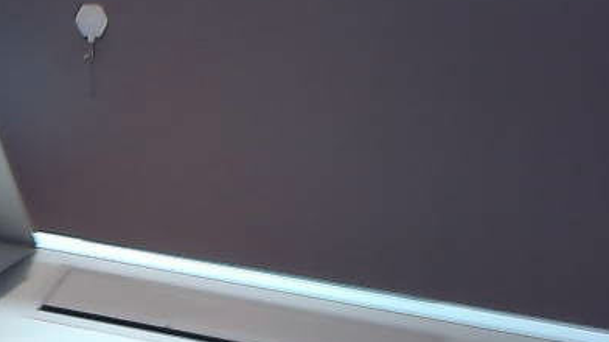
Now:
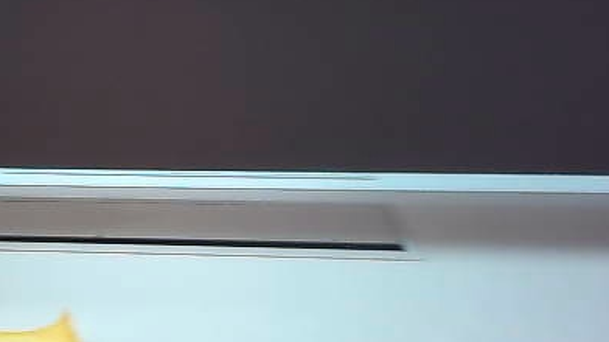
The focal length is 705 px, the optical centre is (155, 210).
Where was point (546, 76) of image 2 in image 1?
out of view
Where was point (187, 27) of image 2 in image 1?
[276, 143]
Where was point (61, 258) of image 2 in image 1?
out of view
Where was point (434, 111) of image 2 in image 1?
[499, 255]
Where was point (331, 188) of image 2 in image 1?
[390, 309]
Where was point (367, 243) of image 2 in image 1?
out of view
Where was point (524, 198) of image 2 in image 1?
out of view
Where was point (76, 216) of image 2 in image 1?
[148, 301]
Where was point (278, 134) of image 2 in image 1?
[347, 252]
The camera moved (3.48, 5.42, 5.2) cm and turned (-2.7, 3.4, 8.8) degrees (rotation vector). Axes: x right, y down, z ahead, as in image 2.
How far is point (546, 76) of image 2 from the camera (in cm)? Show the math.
In image 1: out of view, so can't triangulate
Estimated depth ≈ 63.6 cm
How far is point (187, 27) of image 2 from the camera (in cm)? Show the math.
In image 1: (276, 143)
Lens distortion: small
Without the rotation = (276, 143) rotated by (2.7, -3.4, -8.8) degrees = (220, 96)
Parallax in y = 96 − 27 = 69 px
Pixels from centre = 96 − 210 = -114 px
Depth = (focal length × move down − pixels from centre × move ahead) ÷ parallax = (705 × 5.42 − (-114) × 5.2) ÷ 69 = (3821.1 − (-592.8)) ÷ 69 = 4413.9 ÷ 69 = 64.0 cm
